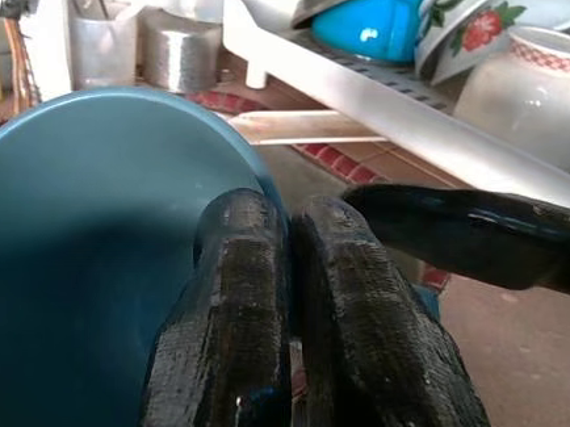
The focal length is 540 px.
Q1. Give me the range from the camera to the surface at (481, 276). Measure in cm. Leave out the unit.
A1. 15.1

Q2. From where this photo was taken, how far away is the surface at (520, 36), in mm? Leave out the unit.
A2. 387

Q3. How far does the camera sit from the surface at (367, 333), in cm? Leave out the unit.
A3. 6.4

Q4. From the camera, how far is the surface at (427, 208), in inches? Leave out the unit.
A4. 5.8

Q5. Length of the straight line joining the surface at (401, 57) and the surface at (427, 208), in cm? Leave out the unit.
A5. 44.6

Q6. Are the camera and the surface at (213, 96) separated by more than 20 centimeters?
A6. yes

